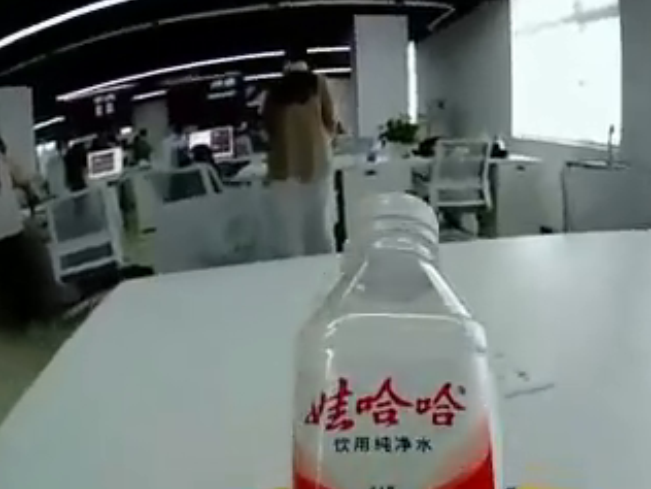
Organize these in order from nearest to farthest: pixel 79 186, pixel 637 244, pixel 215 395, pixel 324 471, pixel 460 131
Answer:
1. pixel 324 471
2. pixel 215 395
3. pixel 637 244
4. pixel 79 186
5. pixel 460 131

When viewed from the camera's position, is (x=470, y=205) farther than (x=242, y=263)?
Yes

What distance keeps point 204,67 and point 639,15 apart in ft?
16.46

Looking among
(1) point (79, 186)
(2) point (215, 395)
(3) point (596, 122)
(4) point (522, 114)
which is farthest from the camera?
(4) point (522, 114)

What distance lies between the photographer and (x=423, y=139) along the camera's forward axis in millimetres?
3596

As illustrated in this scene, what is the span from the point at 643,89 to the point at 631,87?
13.9cm

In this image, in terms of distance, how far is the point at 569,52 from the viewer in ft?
10.21

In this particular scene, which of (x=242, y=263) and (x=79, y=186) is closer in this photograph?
(x=242, y=263)

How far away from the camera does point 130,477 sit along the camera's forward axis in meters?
0.37

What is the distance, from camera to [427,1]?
16.038 ft

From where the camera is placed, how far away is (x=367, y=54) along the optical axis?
555.0cm

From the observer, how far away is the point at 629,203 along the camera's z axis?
50.26 inches

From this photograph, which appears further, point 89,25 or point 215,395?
point 89,25

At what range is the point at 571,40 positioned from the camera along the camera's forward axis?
3.06 metres

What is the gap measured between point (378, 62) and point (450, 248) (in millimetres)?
5245

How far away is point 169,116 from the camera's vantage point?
3.21 meters

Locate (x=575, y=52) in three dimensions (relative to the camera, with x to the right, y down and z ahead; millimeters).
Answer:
(2029, -1730, 3024)

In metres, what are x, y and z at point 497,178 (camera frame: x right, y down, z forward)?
(1.313, -0.539, 3.177)

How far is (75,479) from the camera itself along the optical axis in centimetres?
36.4

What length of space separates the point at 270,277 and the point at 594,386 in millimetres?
657

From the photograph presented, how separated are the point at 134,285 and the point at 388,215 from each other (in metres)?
0.96

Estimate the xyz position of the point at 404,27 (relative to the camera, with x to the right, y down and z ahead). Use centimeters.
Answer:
(97.6, -305.4, 549.7)

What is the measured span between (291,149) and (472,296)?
214.0cm
